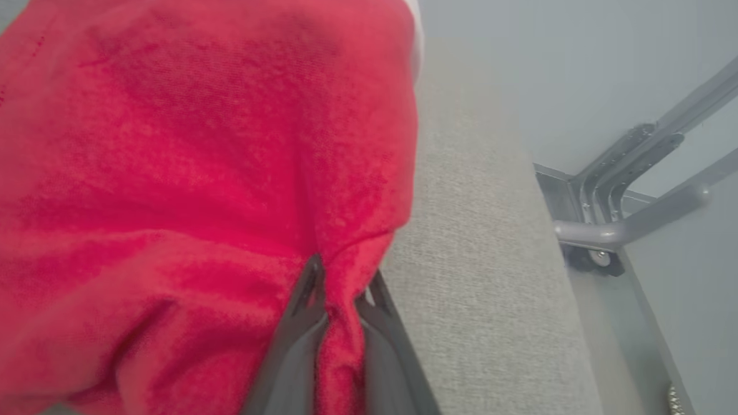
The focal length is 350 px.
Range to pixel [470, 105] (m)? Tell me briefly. The distance between the lens and pixel [470, 105] is 0.290 m.
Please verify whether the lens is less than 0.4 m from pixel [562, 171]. No
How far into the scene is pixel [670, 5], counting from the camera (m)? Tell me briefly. Relative to the camera, pixel [670, 5] sits at a depth of 0.508 m.
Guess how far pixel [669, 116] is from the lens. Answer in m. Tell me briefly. Pixel [669, 116] is at a depth of 0.633 m.
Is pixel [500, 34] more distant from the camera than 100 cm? No
